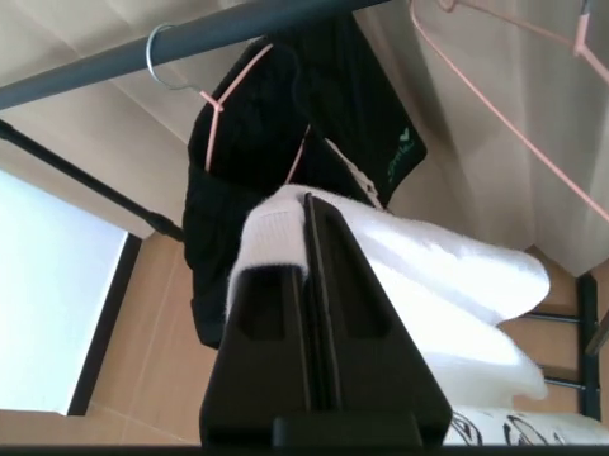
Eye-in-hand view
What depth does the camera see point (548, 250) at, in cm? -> Its depth is about 113.9cm.
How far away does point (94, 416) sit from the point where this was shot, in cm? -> Estimated at 169.9cm.
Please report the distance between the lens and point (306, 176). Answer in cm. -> Depth: 51.2cm.
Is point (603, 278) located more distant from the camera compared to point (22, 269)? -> No.
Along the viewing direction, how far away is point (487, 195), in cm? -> The depth is 89.0cm.
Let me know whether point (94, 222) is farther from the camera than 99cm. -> Yes.
